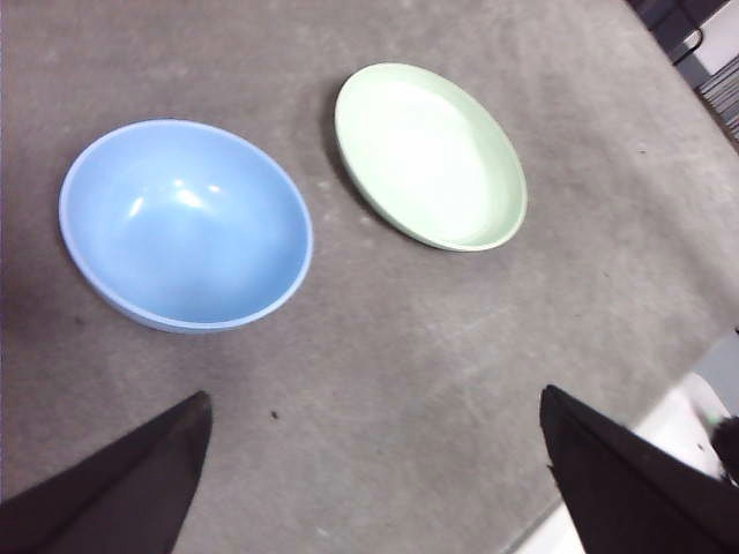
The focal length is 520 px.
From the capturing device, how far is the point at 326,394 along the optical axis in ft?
1.145

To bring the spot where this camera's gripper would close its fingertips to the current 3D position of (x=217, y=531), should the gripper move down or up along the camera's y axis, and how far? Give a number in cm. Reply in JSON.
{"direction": "down", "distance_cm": 10.8}

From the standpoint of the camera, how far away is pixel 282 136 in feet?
1.400

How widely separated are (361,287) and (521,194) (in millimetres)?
204

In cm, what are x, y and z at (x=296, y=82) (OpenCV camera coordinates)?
(-7.2, -17.1, 46.1)

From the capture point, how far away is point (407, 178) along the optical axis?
1.543 ft

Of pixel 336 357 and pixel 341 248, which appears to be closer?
pixel 336 357

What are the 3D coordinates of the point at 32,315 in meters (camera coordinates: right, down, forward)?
(-0.189, 0.021, 0.289)

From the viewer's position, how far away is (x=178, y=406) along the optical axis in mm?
112

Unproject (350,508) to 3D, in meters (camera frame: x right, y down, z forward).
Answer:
(-0.017, 0.142, 0.324)

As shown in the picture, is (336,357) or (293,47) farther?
(293,47)

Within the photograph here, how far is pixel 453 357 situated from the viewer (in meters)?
0.412

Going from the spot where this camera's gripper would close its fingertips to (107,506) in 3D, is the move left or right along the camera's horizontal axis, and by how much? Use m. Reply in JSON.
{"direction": "left", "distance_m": 0.044}

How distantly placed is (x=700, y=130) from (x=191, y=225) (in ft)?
2.753

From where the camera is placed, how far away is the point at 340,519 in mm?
318

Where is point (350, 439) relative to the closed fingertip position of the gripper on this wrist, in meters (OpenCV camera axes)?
(-0.019, 0.076, 0.220)

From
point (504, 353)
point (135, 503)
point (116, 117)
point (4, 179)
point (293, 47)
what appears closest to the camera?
point (135, 503)

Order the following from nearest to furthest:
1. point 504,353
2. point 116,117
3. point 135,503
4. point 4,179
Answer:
1. point 135,503
2. point 4,179
3. point 116,117
4. point 504,353

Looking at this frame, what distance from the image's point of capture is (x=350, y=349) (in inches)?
14.64

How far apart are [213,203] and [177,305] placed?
2.95 inches

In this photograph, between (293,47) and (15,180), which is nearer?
(15,180)

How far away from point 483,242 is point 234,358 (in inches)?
9.30

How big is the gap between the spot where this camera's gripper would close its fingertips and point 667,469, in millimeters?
60

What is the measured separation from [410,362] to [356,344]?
4.6cm

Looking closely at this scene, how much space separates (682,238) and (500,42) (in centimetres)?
33.9

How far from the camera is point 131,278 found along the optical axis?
0.312 meters

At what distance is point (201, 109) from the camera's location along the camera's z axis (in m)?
0.402
